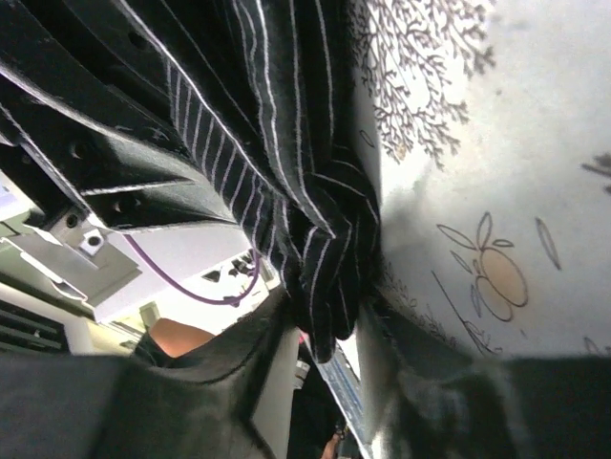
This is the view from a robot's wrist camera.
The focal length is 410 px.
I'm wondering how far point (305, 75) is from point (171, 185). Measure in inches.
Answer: around 4 in
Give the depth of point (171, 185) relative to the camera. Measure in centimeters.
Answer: around 17 cm
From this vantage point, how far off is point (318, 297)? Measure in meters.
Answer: around 0.12 m
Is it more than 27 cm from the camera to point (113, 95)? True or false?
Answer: false
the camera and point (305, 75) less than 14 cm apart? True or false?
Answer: true
